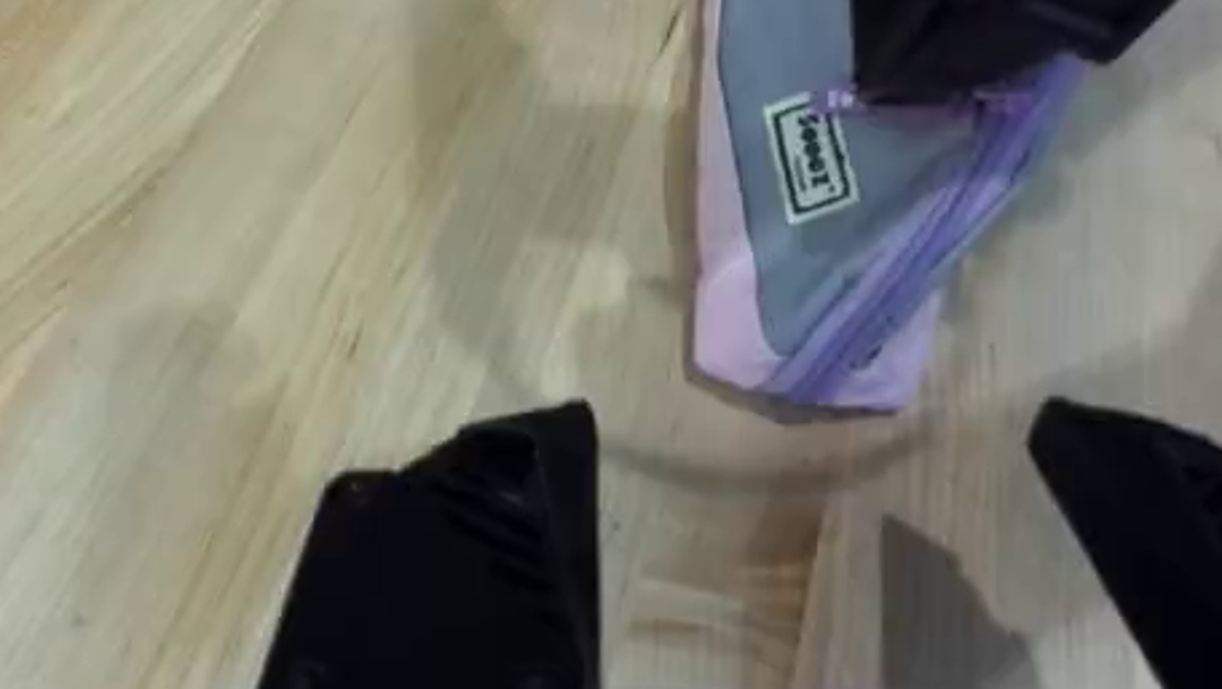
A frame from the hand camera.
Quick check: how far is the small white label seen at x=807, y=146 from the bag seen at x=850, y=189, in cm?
2.0 cm.
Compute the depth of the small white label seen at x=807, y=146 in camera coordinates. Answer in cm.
27.4 cm.
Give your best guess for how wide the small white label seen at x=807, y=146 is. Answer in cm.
2.0 cm.
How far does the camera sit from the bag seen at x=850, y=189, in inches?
10.4 in.
